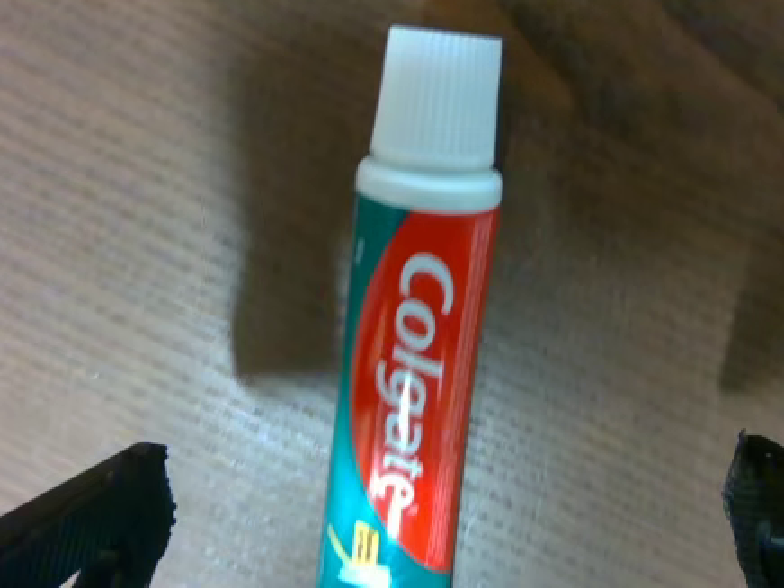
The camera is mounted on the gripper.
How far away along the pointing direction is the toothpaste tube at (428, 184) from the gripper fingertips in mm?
5 millimetres
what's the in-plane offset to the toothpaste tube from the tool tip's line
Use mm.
Left: 0 millimetres; up: 47 millimetres
